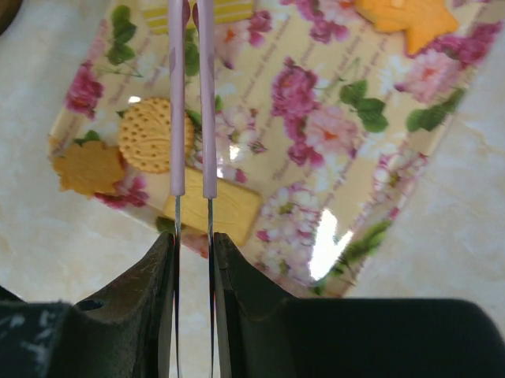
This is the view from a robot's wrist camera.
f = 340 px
Operator: Counting pixel rows from the top of the image, which of the brown snack at (89, 169) or the orange snack at (421, 17) has the higher row index?
Robot: the brown snack
Operator: On the horizontal interval spanning the centers of the brown snack at (89, 169) and the orange snack at (421, 17), which end, left or right, is the brown snack at (89, 169) at?
Robot: left
Operator: A horizontal line sweeps up the photo from the bottom edge. Which of the brown snack at (89, 169) or the orange snack at (421, 17) does it touch first?
Robot: the brown snack
Operator: In this photo, which edge of the orange snack at (421, 17) faces toward the brown snack at (89, 169): right or left?
Robot: left
